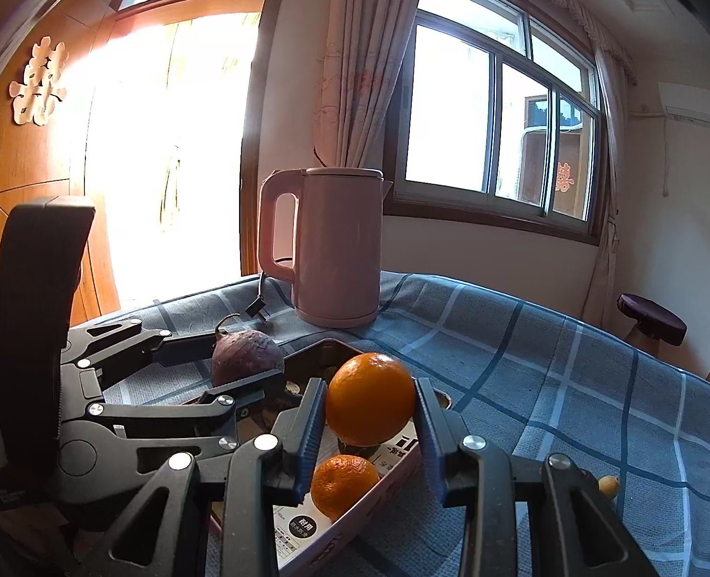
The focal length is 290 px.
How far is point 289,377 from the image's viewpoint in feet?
0.906

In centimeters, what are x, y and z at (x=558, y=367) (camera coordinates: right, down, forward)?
(27.2, 10.1, 31.3)

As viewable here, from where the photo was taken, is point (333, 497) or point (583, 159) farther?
point (583, 159)

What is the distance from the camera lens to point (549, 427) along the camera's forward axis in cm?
22.9

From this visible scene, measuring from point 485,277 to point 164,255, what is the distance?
1.554m

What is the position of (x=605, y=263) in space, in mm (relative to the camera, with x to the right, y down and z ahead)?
(1911, -237, 1634)

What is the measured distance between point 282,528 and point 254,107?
117.2cm

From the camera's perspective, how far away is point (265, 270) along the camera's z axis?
16.87 inches

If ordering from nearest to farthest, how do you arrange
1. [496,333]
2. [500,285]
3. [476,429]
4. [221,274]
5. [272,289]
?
[476,429]
[496,333]
[272,289]
[221,274]
[500,285]

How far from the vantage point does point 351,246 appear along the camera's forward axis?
0.404 metres

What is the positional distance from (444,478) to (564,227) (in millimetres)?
2070

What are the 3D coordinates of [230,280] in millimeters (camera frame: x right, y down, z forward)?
(-229, -17, 507)

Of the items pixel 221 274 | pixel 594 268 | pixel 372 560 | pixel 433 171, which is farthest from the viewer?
pixel 594 268

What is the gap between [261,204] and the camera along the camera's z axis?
393 mm

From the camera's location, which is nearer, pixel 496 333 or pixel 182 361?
pixel 182 361

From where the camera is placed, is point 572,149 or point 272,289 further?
point 572,149

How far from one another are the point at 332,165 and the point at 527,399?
0.950m

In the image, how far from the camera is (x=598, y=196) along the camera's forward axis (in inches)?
61.39

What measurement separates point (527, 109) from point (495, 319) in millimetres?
1645

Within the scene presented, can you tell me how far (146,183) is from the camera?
0.970 metres

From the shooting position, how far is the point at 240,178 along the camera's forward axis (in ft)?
3.240

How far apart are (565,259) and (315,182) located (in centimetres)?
190.1

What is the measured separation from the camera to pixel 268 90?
2.887ft
